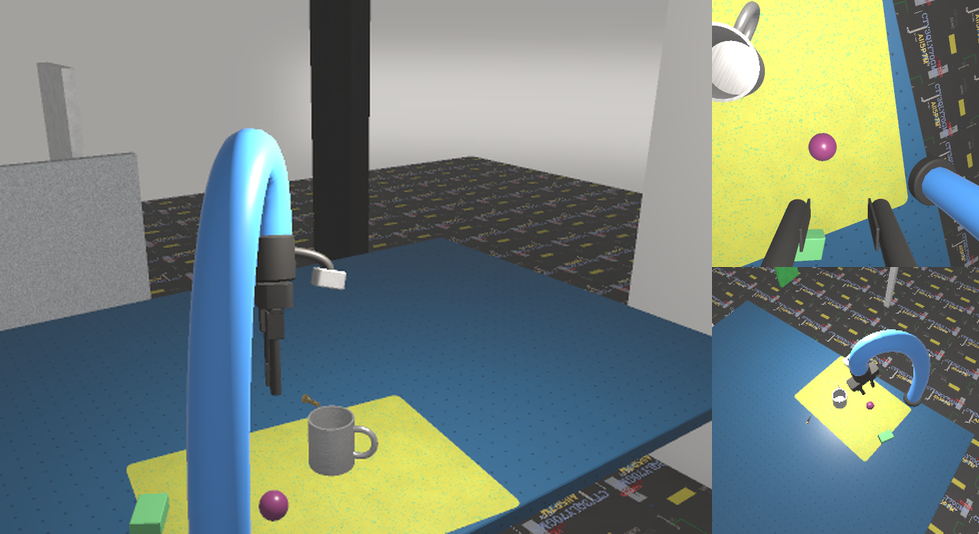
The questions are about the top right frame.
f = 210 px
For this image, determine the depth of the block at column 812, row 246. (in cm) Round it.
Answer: Approx. 33 centimeters.
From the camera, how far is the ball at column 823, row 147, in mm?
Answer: Approx. 280 millimeters.
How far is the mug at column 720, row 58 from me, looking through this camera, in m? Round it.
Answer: Approx. 0.25 meters.
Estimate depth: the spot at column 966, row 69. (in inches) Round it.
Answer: Approx. 46 inches.
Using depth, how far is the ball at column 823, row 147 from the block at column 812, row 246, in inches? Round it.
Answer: Approx. 6 inches.
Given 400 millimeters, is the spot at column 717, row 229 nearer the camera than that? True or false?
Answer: True.
